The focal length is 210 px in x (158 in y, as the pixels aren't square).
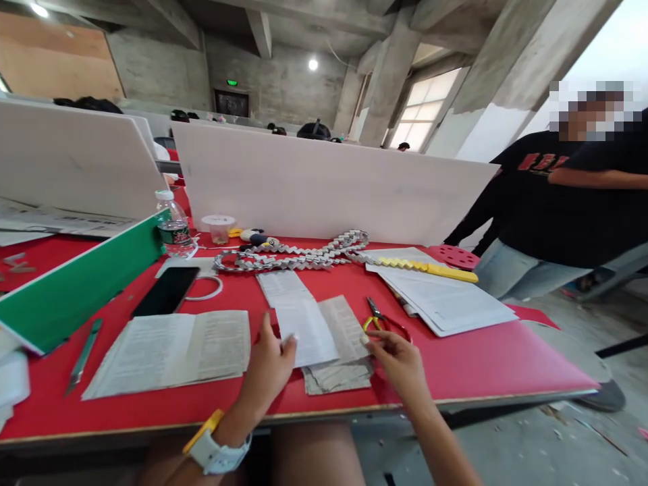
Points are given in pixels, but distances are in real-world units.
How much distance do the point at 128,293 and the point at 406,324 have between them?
1.912 ft

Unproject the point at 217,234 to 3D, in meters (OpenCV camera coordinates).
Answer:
(-0.330, -0.033, 0.629)

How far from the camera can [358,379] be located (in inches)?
12.95

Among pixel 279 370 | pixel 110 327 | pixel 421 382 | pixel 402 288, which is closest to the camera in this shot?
pixel 279 370

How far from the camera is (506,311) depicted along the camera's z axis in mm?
564

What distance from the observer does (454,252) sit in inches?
55.14

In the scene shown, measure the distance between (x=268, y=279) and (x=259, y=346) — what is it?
0.817ft

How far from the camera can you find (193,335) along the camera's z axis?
345mm

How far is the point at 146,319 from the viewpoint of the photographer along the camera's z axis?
1.130 feet

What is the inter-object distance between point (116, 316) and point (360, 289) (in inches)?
19.46

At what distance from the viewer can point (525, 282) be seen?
103.6cm

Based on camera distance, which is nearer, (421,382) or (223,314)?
(421,382)

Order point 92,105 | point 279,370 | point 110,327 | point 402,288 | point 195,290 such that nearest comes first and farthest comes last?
point 279,370 < point 110,327 < point 195,290 < point 402,288 < point 92,105

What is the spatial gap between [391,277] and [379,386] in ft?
1.097

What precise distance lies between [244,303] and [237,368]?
153 millimetres

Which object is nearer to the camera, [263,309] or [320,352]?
[320,352]

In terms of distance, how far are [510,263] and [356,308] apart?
31.90 inches

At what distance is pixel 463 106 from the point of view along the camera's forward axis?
1.816 m

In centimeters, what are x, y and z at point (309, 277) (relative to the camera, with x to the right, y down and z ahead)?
(-4.1, 12.2, 55.4)

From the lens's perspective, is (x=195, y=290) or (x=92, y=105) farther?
(x=92, y=105)

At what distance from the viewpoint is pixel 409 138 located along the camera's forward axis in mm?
4908

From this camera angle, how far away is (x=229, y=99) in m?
5.237

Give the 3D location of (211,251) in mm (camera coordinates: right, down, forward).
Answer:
(-325, 33, 587)
